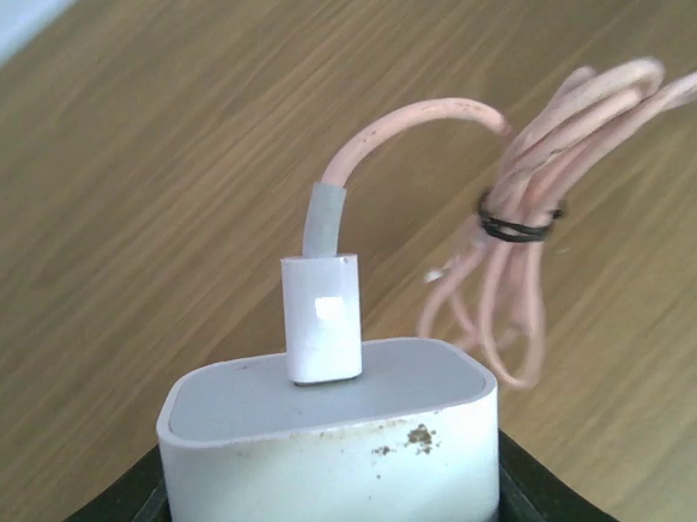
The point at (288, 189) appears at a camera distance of 213 mm.
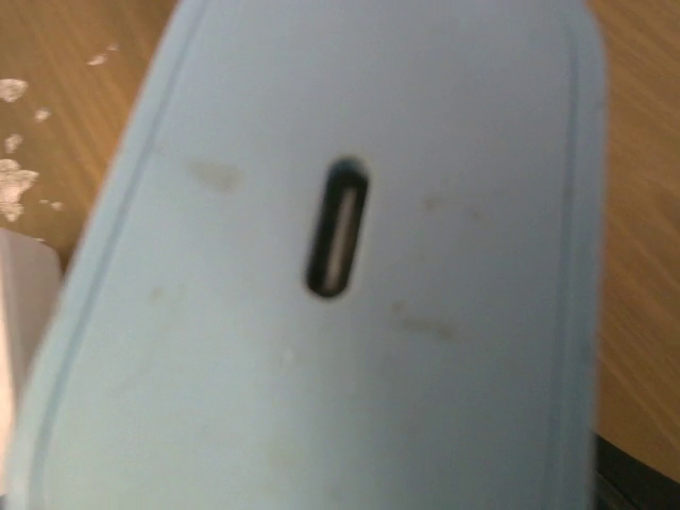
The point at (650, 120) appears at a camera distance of 162 mm.
